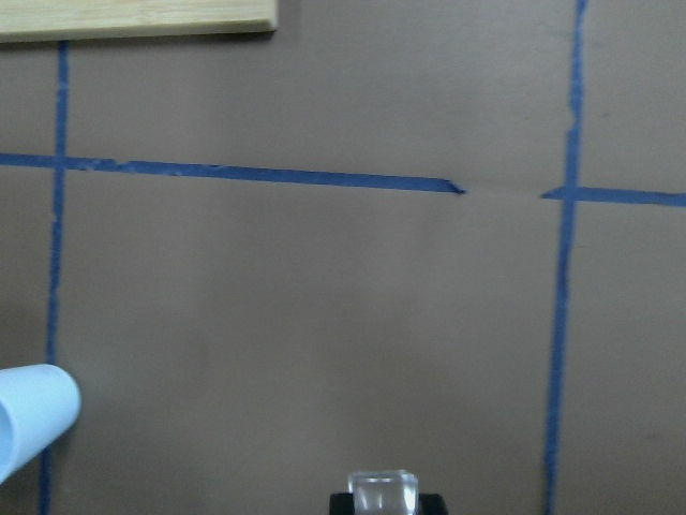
> How far into the scene is point x=451, y=403, counting from the camera in metres?
0.369 m.
> Has point x=110, y=336 got more than 0.2 m of space between it and the camera?
Yes.
> Can you tell how far point x=131, y=437 is from the camera in metres?
0.397 m.
> Straight-line distance, point x=451, y=403 to point x=286, y=438 in metres?
0.129 m.
> Could you estimate how far point x=213, y=120 is from the camera in metres?
0.383 m.
> please estimate depth for point x=153, y=29
Report lengths in metres.
0.378 m.
